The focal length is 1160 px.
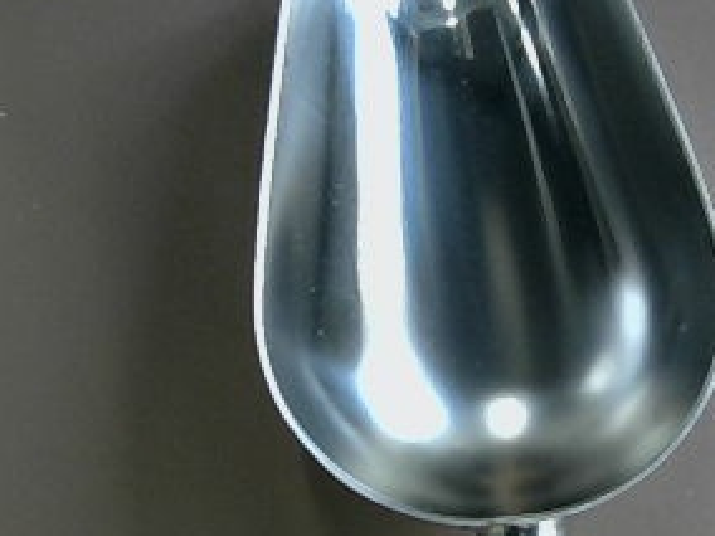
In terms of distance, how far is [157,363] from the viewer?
0.930 feet

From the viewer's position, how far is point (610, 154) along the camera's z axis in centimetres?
25.3

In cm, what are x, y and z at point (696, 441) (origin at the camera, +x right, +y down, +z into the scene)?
(8.0, 4.1, 26.8)

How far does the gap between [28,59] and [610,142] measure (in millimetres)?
143

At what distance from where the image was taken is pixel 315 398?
9.51 inches

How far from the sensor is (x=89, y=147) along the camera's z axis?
291mm

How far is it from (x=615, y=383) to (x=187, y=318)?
105mm

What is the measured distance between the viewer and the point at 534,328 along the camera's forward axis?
24.9 cm

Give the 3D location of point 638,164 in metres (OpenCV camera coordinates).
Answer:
(0.060, -0.022, 0.250)

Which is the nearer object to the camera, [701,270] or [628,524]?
[701,270]

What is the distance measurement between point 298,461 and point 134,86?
99 millimetres

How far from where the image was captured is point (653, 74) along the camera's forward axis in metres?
0.26

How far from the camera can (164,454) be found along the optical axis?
0.921 feet

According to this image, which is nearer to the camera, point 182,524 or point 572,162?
point 572,162

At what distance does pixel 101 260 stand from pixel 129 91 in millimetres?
41

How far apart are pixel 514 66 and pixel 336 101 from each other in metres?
0.04

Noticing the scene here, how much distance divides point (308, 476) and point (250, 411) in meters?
0.02

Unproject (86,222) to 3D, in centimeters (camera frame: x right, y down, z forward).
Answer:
(-6.5, -1.1, 28.9)

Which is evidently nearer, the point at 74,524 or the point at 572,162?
the point at 572,162

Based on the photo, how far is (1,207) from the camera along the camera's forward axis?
0.957ft

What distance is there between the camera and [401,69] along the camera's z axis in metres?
0.27
